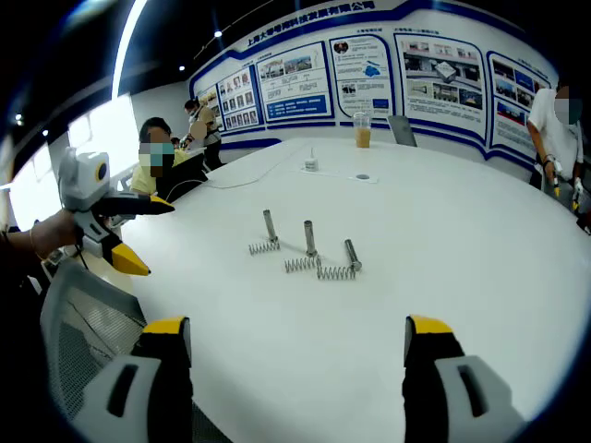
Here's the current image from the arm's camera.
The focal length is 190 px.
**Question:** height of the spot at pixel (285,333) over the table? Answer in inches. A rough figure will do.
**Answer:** ~0 inches

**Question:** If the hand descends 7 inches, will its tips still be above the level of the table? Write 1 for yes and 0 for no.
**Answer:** 0

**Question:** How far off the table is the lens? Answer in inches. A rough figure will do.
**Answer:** ~8 inches

